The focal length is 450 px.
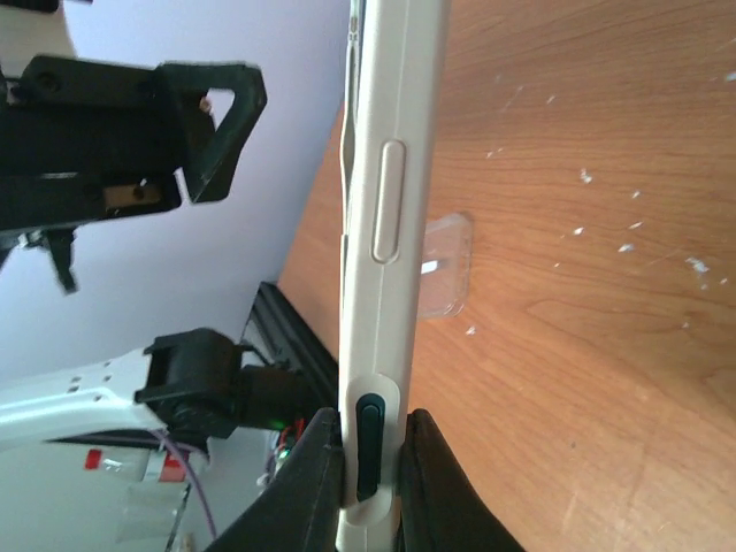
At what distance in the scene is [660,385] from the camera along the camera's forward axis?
7.31 inches

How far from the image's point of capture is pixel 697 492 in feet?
0.54

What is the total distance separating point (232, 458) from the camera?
642 mm

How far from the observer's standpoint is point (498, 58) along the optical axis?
0.34m

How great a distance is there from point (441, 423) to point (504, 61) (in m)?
0.27

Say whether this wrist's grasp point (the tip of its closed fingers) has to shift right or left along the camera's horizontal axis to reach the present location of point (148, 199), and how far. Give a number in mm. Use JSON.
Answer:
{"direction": "left", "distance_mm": 110}

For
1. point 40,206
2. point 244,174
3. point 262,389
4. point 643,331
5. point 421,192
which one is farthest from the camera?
point 244,174

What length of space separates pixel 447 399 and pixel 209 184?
19.6 centimetres

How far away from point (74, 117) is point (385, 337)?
0.636 feet

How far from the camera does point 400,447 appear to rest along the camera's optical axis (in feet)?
0.25

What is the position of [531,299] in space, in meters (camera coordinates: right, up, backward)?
(0.094, -0.015, -0.256)

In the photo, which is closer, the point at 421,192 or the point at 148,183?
the point at 421,192

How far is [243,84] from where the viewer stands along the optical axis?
17.3 cm

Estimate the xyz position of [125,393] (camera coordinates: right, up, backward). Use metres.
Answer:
(-0.206, -0.102, -0.380)

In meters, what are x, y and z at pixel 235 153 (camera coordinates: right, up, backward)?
(-0.058, 0.052, -0.195)

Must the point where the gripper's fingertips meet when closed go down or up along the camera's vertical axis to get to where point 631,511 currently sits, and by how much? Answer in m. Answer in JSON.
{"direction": "down", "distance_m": 0.065}

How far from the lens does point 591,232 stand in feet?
0.77

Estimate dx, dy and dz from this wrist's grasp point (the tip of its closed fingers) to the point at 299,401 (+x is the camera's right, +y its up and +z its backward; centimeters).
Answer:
(-6.9, -9.5, -35.1)

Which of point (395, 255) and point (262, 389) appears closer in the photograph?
point (395, 255)

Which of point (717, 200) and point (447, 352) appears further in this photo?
point (447, 352)

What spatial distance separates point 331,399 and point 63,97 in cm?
31.5

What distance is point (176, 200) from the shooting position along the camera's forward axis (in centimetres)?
23.1

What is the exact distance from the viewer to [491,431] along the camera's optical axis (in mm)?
256

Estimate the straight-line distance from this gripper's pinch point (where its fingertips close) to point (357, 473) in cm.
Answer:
2.2

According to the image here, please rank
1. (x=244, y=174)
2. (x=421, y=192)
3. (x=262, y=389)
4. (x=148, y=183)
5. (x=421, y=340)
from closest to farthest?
1. (x=421, y=192)
2. (x=148, y=183)
3. (x=421, y=340)
4. (x=262, y=389)
5. (x=244, y=174)

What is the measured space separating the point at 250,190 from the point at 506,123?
47.1 cm

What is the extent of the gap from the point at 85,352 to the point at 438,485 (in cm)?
75.0
